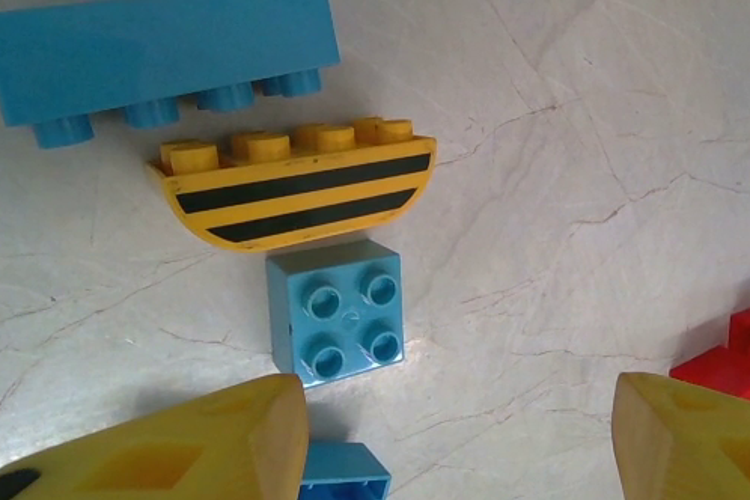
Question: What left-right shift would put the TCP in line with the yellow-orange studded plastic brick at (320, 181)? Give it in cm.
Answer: The side-to-side move that centers the gripper on the yellow-orange studded plastic brick at (320, 181) is 3.1 cm to the left.

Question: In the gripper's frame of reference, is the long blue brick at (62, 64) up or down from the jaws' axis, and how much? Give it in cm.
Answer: For the arm to point straight at the long blue brick at (62, 64), its up/down shift in the gripper frame is 4.6 cm up.

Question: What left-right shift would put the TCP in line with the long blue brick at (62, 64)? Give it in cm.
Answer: The side-to-side move that centers the gripper on the long blue brick at (62, 64) is 7.0 cm to the left.

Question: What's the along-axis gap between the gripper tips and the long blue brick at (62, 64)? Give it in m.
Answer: In the gripper's forward direction, the gap from the tips to the long blue brick at (62, 64) measures 0.035 m.

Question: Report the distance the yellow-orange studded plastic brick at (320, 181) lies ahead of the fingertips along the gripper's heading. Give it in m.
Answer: The gripper's remaining advance to be level with the yellow-orange studded plastic brick at (320, 181) is 0.052 m.

